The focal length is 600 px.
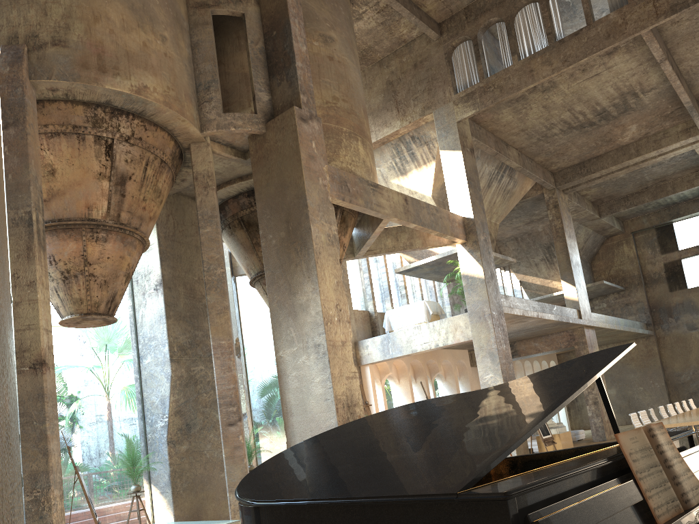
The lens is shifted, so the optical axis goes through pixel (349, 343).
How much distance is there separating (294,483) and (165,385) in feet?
31.4

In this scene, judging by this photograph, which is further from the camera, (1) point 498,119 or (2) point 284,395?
(1) point 498,119

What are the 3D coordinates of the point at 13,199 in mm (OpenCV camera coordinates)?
(-4000, -1708, 7138)

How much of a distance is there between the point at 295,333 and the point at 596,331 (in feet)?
54.1

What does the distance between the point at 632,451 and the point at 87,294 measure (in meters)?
8.58

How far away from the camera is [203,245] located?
30.7 ft

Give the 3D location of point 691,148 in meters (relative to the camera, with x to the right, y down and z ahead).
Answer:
(10.94, -6.23, 19.17)

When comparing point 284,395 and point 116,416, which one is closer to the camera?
point 284,395

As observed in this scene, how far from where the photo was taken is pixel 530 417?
1.61 m

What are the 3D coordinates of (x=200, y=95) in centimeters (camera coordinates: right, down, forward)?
(-235, -389, 943)

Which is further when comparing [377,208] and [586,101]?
[586,101]

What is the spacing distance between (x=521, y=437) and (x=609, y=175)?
2166 centimetres

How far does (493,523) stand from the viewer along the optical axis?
117cm

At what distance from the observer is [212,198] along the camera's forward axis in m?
9.47

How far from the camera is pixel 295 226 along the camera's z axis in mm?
9114

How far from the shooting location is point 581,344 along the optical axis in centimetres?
2025

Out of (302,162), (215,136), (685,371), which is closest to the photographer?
(302,162)

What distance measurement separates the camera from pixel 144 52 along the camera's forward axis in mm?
8381

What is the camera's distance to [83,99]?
26.5ft

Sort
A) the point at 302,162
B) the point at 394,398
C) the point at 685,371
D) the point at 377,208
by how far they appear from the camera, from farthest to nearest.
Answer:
the point at 394,398 → the point at 685,371 → the point at 377,208 → the point at 302,162

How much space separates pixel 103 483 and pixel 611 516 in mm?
41718

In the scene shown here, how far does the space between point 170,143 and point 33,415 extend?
4736 millimetres

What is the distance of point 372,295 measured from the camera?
18632 mm
